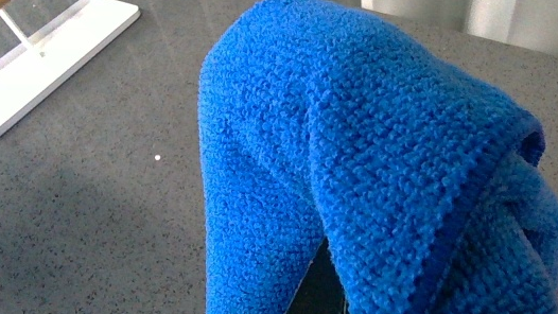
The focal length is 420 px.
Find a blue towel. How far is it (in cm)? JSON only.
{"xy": [343, 135], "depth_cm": 7.2}
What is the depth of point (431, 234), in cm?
6.3
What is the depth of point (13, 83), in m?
0.52
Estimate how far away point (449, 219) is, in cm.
6.3
